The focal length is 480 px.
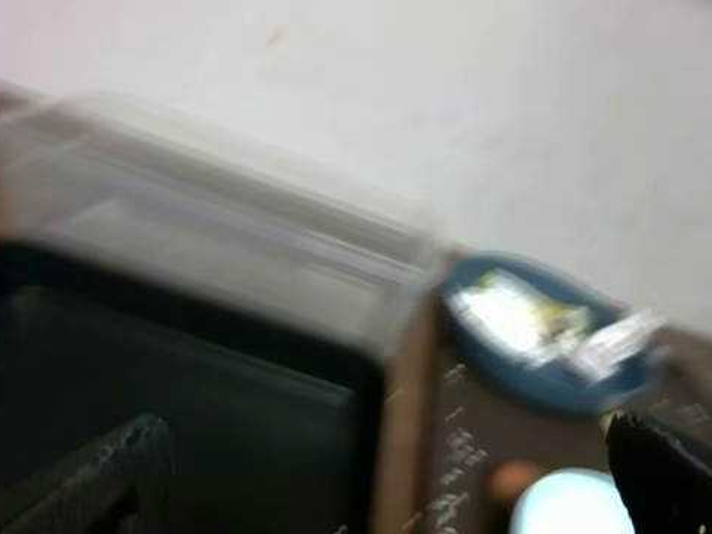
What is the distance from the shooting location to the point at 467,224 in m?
0.611

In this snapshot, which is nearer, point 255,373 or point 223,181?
point 255,373

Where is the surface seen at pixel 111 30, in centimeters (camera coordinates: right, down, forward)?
(-28.3, -27.6, 57.7)

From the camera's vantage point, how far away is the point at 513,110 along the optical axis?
0.542 m

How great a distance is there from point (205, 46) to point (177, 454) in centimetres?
47.2

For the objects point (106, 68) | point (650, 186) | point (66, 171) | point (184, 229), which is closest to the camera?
point (66, 171)

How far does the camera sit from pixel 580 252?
1.980 feet

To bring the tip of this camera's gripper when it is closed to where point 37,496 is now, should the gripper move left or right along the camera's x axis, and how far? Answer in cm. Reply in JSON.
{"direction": "left", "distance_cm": 4.7}

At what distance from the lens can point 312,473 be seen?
0.281 m

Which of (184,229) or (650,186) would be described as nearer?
(184,229)

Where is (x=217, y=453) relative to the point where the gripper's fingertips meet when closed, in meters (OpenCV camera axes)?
(-0.083, 0.071, 0.181)

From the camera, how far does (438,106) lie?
55.3 cm

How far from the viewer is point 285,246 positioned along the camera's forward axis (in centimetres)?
46.9

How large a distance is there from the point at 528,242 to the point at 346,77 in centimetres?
30.4

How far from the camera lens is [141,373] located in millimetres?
309

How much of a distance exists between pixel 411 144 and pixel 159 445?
528 millimetres

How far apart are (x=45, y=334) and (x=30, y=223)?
0.316 ft

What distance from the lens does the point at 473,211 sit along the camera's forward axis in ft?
1.978

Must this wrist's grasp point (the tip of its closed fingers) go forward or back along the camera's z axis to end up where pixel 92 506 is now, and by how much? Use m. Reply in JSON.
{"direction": "back", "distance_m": 0.021}

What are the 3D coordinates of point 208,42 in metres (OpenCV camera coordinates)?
(-0.169, -0.259, 0.564)

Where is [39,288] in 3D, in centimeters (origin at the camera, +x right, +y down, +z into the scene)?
(-21.3, 1.4, 33.7)

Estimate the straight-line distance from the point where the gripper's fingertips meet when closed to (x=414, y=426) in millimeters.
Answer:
257

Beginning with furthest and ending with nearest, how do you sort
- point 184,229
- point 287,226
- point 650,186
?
point 650,186 > point 287,226 > point 184,229

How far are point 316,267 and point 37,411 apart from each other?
17.9 centimetres

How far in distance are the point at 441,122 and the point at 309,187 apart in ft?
0.606

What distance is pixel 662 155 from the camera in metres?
0.534
